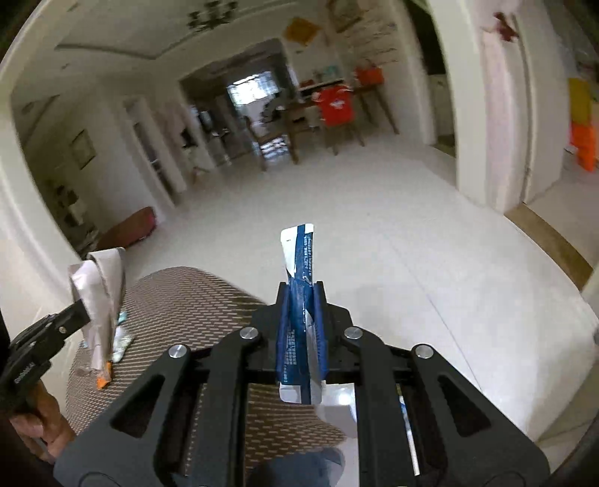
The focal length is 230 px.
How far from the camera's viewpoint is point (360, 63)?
2730mm

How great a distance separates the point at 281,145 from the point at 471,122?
3.104 metres

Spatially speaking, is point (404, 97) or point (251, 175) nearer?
point (404, 97)

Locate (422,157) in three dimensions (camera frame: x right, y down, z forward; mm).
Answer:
(1243, -752, 2039)

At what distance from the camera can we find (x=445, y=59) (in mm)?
918

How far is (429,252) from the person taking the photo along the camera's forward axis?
1.159m

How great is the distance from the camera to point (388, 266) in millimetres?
1193

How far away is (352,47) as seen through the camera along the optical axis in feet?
8.742

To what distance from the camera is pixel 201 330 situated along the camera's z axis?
0.312 metres

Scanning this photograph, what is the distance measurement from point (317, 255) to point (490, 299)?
105.8 centimetres

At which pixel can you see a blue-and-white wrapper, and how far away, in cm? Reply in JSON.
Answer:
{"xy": [300, 285], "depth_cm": 12.0}

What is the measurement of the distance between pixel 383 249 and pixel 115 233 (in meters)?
3.607

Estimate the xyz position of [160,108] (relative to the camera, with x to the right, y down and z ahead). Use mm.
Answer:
(-2754, -2436, 3478)

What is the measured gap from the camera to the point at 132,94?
2.607m

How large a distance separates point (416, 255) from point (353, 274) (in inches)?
14.80

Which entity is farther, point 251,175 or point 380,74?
point 251,175

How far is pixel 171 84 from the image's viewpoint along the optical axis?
130.11 inches

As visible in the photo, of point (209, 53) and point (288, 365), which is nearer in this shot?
point (288, 365)
